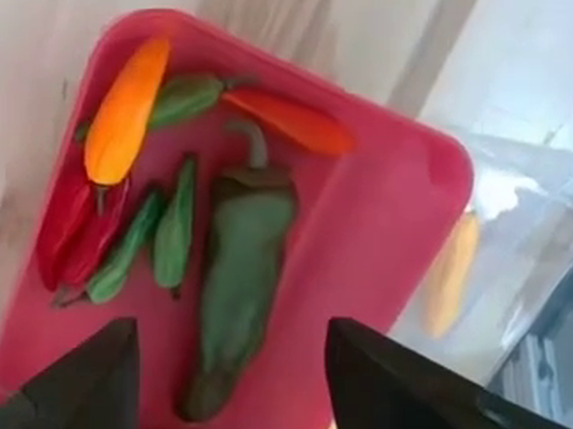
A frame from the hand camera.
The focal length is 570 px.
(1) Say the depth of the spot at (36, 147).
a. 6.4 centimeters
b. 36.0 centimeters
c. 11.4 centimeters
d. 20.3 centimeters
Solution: d.
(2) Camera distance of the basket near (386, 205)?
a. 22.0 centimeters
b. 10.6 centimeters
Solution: a.
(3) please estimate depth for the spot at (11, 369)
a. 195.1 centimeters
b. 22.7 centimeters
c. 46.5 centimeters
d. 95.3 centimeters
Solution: b.
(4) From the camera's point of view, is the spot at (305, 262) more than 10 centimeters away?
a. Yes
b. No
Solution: a.
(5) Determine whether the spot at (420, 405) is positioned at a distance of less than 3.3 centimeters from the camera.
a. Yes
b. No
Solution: b.
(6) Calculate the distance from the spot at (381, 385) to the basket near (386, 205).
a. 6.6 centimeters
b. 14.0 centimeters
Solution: b.
